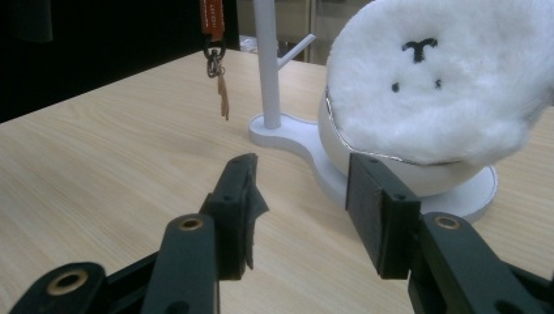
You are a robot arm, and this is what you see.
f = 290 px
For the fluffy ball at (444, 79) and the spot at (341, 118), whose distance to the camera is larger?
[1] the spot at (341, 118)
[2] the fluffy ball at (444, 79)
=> 1
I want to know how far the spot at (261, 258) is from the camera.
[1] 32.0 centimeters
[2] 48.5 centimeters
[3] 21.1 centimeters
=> 3
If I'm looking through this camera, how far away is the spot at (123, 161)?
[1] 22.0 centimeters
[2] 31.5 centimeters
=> 2
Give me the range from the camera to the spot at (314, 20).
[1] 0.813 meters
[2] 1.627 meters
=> 2
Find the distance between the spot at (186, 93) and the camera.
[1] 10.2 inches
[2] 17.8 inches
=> 2
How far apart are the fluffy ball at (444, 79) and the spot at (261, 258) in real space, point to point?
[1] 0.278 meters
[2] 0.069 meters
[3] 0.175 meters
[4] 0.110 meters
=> 3
